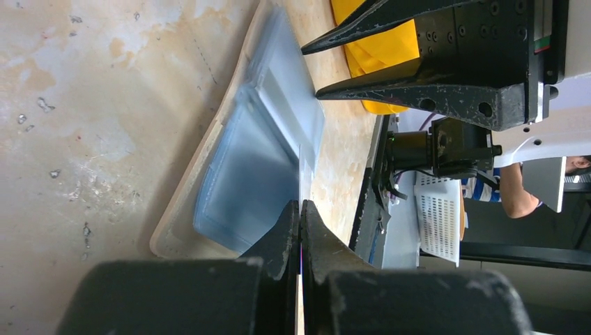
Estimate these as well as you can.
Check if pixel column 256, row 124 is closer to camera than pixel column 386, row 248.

yes

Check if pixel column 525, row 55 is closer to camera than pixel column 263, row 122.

yes

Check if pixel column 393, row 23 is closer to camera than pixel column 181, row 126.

no

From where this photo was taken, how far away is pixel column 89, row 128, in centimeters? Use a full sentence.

From where the picture was taken, pixel column 89, row 128 is about 9.2 centimetres away.

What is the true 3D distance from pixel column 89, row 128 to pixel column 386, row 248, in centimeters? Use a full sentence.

The distance separating pixel column 89, row 128 and pixel column 386, row 248 is roughly 45.4 centimetres.

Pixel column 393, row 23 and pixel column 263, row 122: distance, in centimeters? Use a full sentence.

The straight-line distance between pixel column 393, row 23 and pixel column 263, row 122 is 8.6 centimetres.

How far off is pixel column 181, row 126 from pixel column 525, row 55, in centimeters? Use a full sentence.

The segment joining pixel column 525, row 55 and pixel column 181, row 126 has a length of 14.5 centimetres.

